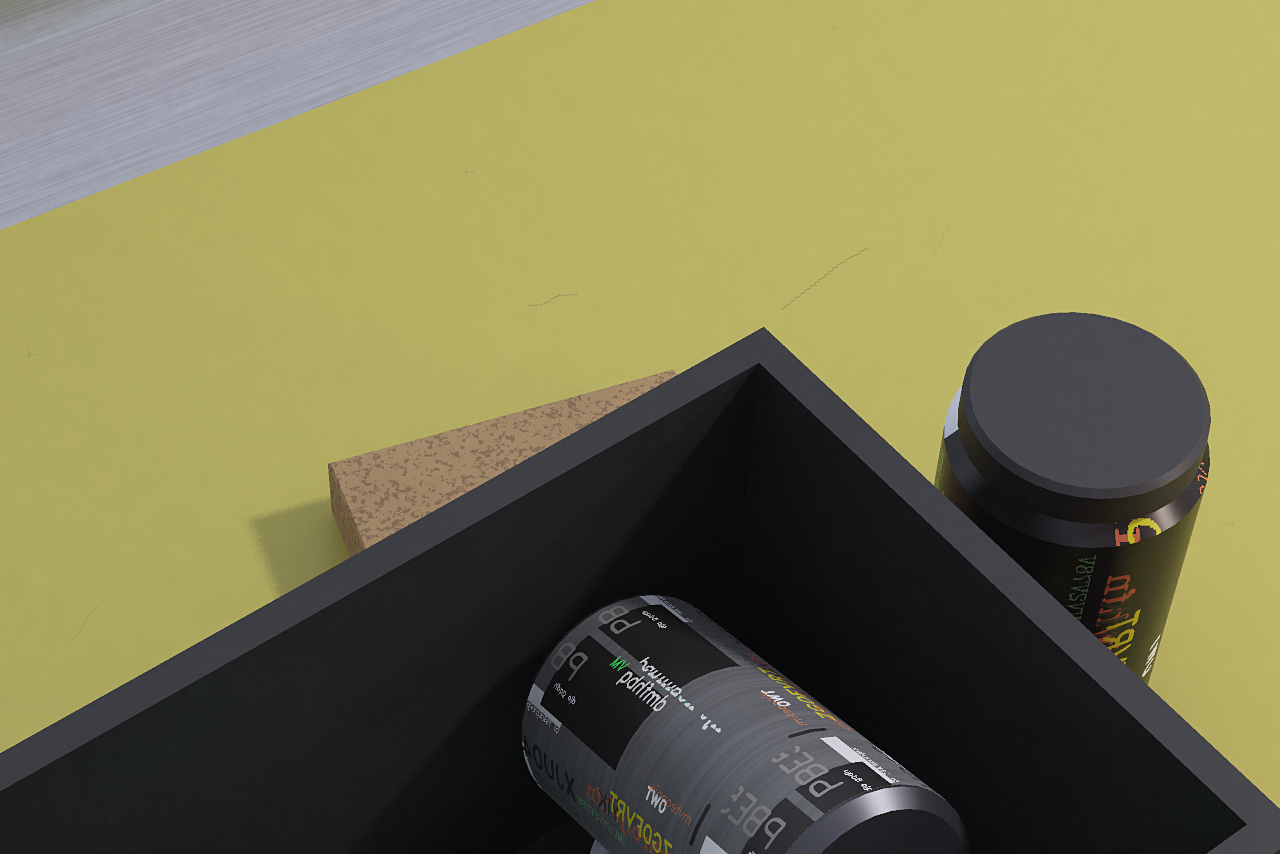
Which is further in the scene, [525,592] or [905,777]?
[525,592]

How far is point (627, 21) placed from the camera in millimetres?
1093

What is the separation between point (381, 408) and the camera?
3.142ft

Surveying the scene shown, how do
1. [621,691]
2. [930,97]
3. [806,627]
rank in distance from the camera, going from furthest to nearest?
1. [930,97]
2. [806,627]
3. [621,691]

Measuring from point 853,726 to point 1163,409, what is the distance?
126 mm

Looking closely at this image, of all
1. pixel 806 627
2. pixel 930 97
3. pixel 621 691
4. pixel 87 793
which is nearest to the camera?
pixel 87 793

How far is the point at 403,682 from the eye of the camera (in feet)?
2.41

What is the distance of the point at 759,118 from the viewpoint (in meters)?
1.06

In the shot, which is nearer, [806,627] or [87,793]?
[87,793]

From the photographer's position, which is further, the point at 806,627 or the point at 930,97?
the point at 930,97

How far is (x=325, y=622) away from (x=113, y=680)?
0.21m

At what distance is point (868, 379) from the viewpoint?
974 mm

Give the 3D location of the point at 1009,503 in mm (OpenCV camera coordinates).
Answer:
(105, 22, 790)

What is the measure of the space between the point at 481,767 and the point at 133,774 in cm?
13.6

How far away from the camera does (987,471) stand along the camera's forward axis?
2.588ft

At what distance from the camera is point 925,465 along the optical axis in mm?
949

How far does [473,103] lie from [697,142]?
0.09 meters

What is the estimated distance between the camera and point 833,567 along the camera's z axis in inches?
30.18

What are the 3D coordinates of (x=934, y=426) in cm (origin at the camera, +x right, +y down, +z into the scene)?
(10.1, 0.0, 96.1)

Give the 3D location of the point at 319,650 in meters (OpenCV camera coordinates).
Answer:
(-0.080, 0.056, 0.700)

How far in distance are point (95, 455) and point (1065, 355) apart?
335 mm

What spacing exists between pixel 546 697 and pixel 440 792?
5.6cm

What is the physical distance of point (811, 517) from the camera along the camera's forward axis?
76.4 centimetres
